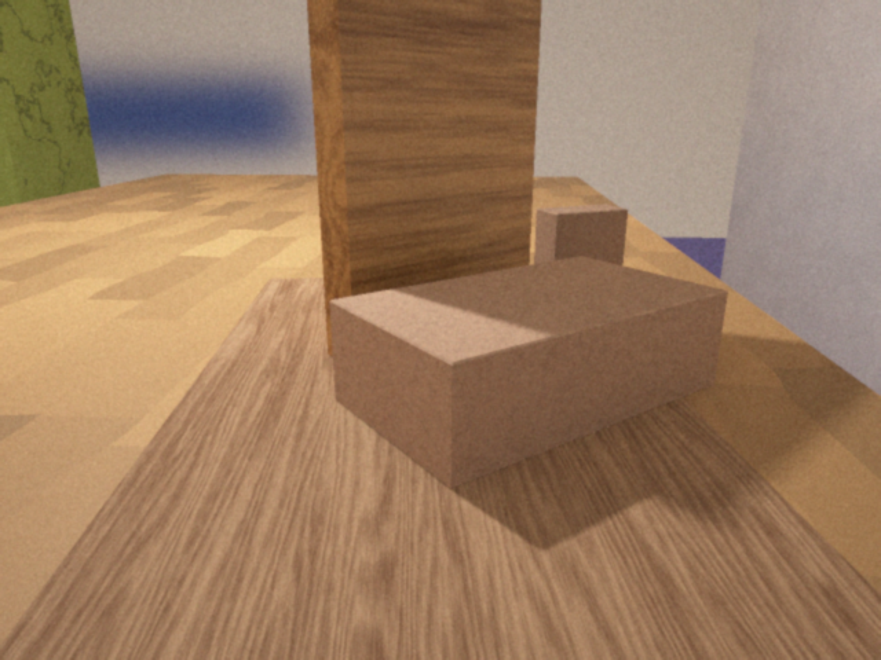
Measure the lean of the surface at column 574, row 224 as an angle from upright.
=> 0 degrees
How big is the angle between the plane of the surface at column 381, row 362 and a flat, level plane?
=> 90 degrees
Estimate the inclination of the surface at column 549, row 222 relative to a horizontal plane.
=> 90 degrees
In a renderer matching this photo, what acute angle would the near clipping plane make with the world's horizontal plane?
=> 71 degrees
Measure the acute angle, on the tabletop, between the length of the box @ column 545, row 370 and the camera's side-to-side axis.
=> 35 degrees
